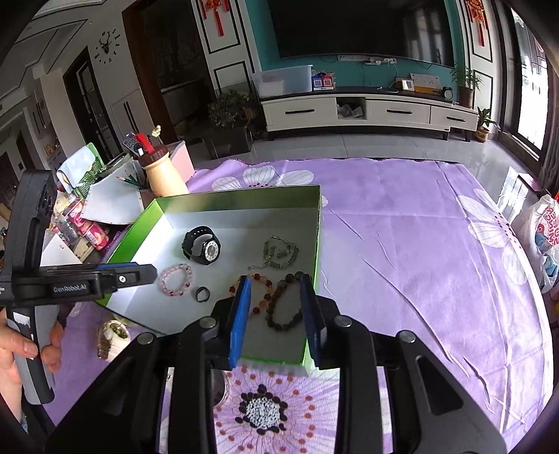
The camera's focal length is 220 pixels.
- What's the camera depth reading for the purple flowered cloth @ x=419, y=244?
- Maybe 25 centimetres.
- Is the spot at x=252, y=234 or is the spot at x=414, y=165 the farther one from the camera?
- The spot at x=414, y=165, by depth.
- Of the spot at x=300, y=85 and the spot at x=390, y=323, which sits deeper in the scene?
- The spot at x=300, y=85 is the farther one.
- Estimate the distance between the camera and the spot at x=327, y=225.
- Close to 31 centimetres.
